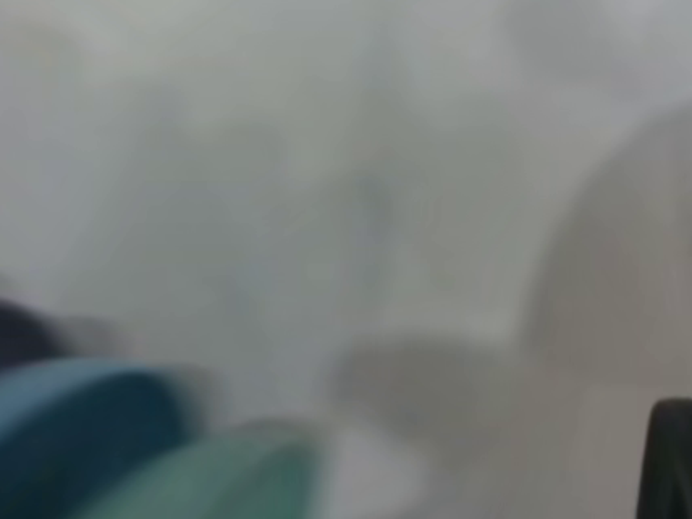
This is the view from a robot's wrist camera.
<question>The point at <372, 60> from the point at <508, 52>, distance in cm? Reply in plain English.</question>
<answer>Taking depth into account, the point at <372, 60> and the point at <508, 52> are 5 cm apart.</answer>
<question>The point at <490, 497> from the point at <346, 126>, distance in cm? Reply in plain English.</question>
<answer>Taking depth into account, the point at <490, 497> and the point at <346, 126> are 13 cm apart.</answer>
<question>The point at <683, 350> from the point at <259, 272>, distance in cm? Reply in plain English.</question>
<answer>Taking depth into account, the point at <683, 350> and the point at <259, 272> are 14 cm apart.</answer>
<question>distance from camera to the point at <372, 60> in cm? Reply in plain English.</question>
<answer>From the viewpoint of this photo, the point at <372, 60> is 35 cm away.</answer>
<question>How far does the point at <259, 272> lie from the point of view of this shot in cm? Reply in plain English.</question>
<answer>The picture puts the point at <259, 272> at a depth of 34 cm.</answer>
